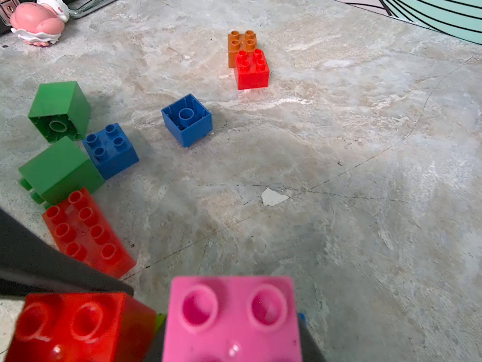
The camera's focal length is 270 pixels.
If the long red brick seen at <86, 237> were slid straight toward the orange brick seen at <241, 42>, would it move right or left across the image? right
Suppose we store range-from-camera for the orange brick seen at <241, 42> and the pink lego brick seen at <233, 345>. Which gets the maximum of the two ranges, the pink lego brick seen at <233, 345> or the orange brick seen at <241, 42>? the orange brick
Drag the long red brick seen at <86, 237> horizontally toward the nearest side edge of the frame. Which of its sides is at the front, right or left? left
If this were one lens of a stereo pair, which would show the larger disparity between left and right images: the orange brick seen at <241, 42> or the long red brick seen at <86, 237>? the long red brick
